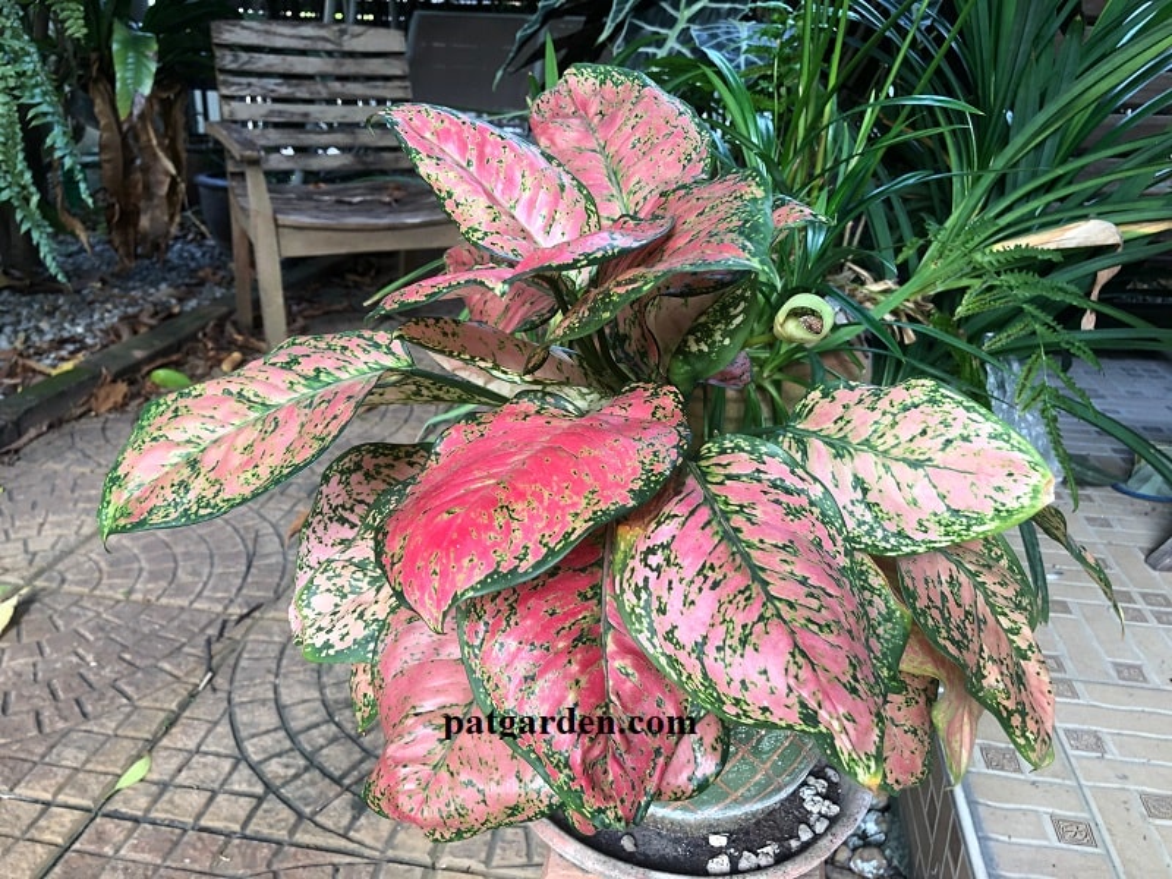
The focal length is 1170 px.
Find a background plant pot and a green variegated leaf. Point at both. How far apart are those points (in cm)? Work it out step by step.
Background plant pot: pixel (214, 207), depth: about 292.7 cm
Green variegated leaf: pixel (762, 599), depth: about 83.4 cm
Gap in the image plane: about 126.5 cm
Depth gap = 292.7 - 83.4 = 209.3 cm
Distance = sqrt(gap in the image plane^2 + depth gap^2) = sqrt(126.5^2 + 209.3^2) = 244.6 cm
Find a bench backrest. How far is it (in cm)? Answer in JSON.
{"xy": [312, 91], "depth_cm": 259.1}
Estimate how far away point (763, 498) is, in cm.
87.4
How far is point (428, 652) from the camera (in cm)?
103.9
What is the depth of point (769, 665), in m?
0.822
